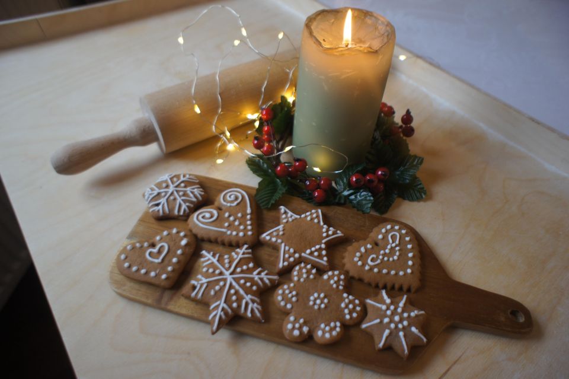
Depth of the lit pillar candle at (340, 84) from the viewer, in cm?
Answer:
about 43.3 centimeters
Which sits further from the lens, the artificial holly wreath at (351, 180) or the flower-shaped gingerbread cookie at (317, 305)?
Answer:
the artificial holly wreath
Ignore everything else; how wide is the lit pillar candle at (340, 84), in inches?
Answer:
about 2.8 inches
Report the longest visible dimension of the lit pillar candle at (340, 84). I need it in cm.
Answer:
about 13.6 centimeters
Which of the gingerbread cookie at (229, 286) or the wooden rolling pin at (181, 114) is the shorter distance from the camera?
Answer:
the gingerbread cookie
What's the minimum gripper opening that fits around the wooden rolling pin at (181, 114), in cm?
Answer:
about 5.8 centimeters
